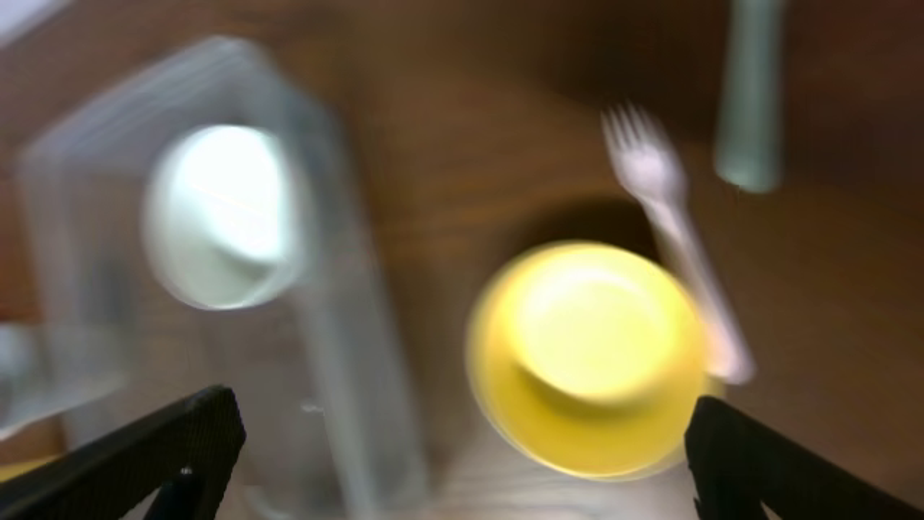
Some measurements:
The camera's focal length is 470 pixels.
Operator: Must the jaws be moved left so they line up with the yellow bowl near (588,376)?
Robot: no
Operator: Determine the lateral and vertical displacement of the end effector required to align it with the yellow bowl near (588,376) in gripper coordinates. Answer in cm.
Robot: 7.6 cm right, 10.6 cm down.
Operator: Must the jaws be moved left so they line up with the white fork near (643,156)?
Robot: no
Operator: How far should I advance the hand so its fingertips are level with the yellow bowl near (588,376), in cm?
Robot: Approximately 15.0 cm.
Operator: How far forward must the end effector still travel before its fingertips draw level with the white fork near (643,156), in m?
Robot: 0.201 m.
